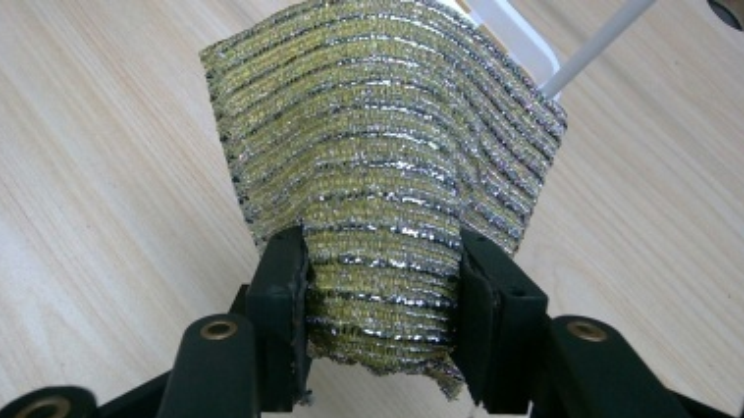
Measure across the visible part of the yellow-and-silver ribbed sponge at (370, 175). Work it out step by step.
True size ~ 8.7 cm
Edge pixels: (216, 113), (522, 237)
Size in pixels = sqrt((522 - 216)**2 + (237 - 113)**2) = 330 px
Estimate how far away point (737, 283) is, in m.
0.224
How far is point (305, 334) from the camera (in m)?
0.084
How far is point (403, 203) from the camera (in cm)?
8.7
